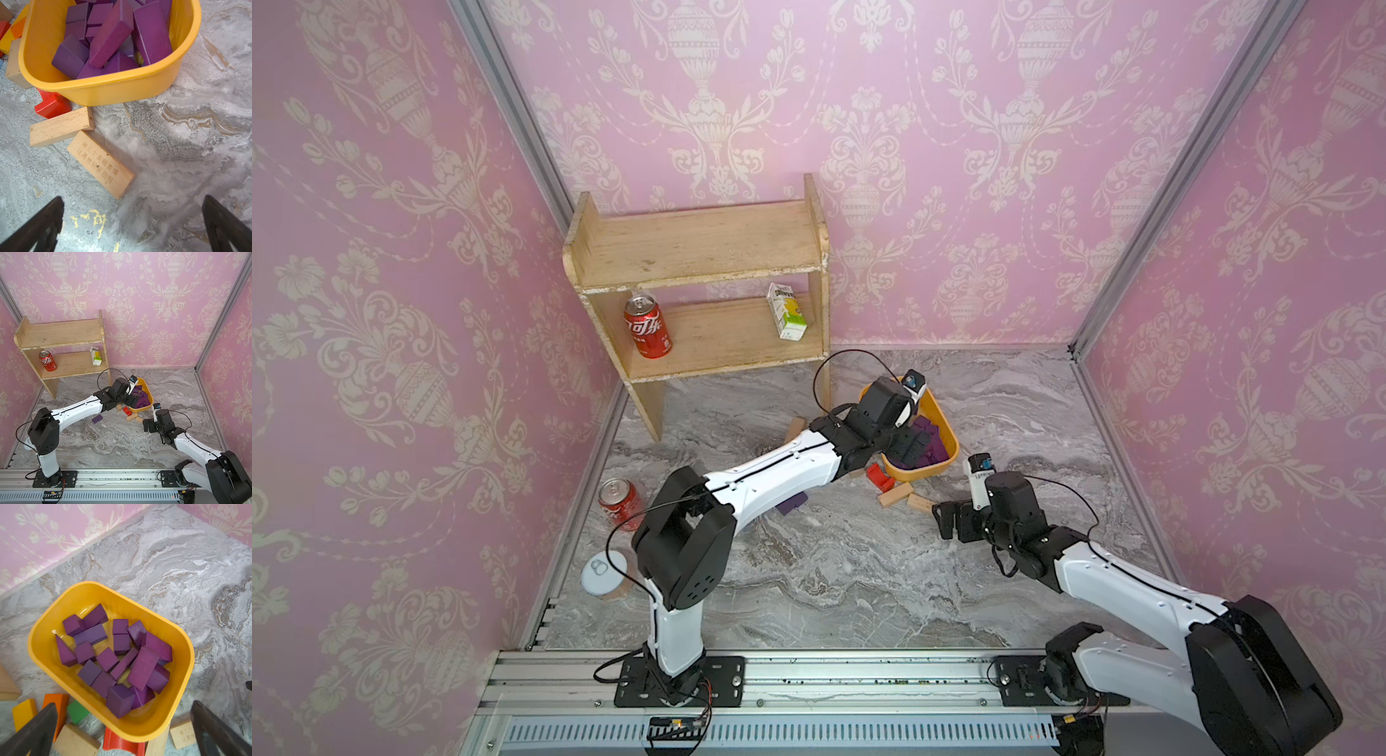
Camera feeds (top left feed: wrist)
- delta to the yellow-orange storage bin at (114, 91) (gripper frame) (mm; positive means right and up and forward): -16, 54, 66
